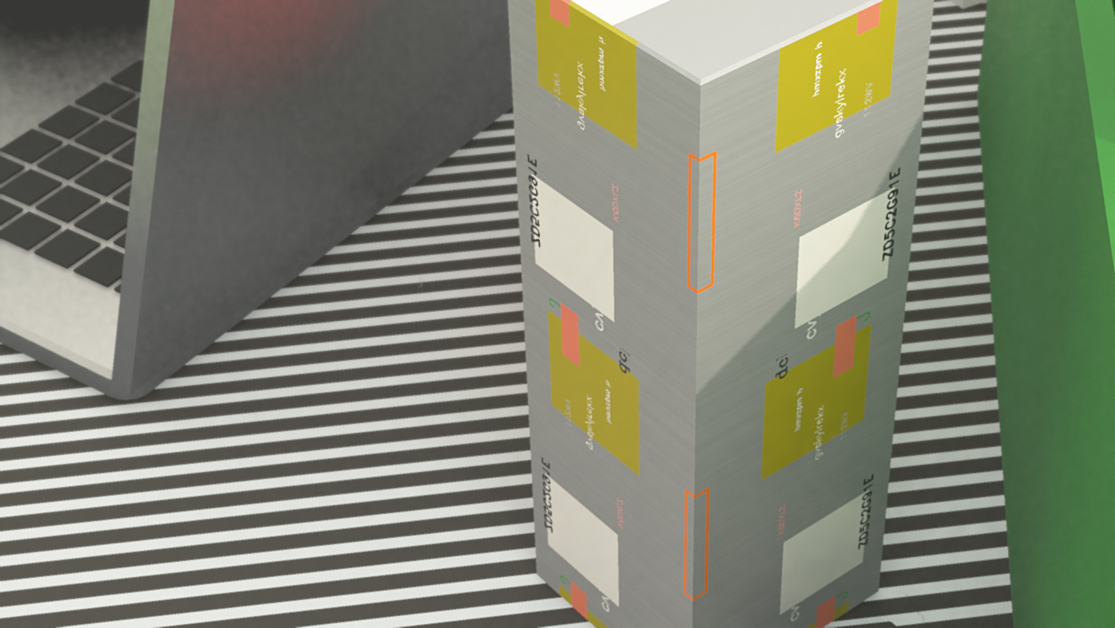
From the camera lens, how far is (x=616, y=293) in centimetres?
50.3

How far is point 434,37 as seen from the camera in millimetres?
698

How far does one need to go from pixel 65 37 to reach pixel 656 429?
0.407 metres

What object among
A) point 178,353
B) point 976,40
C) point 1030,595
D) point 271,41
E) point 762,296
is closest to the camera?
point 762,296

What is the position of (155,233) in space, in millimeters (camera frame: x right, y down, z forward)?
(-117, -24, 611)

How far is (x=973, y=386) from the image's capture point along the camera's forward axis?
66.6 cm

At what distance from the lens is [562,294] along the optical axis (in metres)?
0.524

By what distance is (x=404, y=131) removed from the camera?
2.376 ft

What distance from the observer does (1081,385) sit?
474mm

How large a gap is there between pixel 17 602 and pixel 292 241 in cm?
15.9

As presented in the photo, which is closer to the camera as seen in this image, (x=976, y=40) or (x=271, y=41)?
(x=271, y=41)

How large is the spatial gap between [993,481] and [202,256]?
251mm

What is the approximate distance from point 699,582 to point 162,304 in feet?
0.673

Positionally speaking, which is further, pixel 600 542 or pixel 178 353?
pixel 178 353

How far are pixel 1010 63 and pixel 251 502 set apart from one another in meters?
0.279

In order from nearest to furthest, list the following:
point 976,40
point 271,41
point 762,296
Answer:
point 762,296 → point 271,41 → point 976,40

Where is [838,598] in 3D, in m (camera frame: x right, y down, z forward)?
(0.078, 0.079, 0.583)

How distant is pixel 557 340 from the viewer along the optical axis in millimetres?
537

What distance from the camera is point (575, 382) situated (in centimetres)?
53.8

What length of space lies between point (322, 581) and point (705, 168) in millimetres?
213

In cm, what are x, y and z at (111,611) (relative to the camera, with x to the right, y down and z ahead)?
(-12.8, 8.5, 60.0)

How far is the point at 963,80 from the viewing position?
2.648 ft

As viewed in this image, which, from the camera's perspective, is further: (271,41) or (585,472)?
(271,41)
